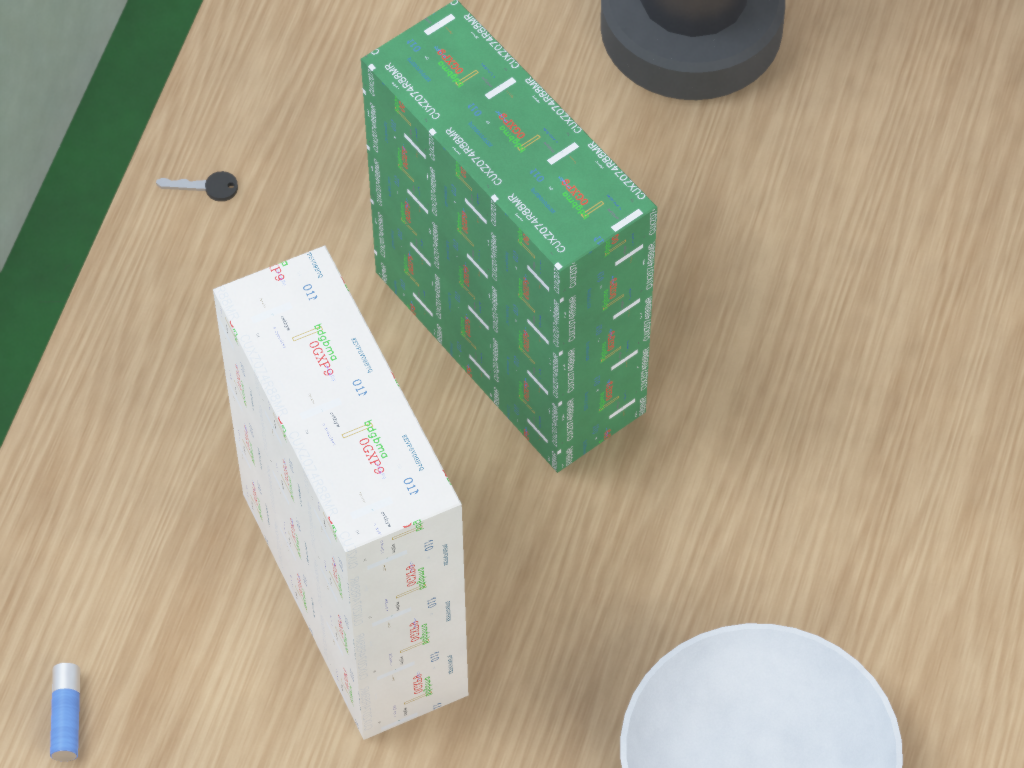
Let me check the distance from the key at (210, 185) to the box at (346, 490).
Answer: 0.38 m.
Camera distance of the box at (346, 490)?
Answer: 1.62 m.
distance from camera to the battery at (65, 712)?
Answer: 1.77 m.
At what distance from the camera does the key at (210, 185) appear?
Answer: 1.95 m.
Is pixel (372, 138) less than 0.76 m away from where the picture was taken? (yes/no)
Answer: No.
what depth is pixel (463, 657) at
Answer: 1.75 m.
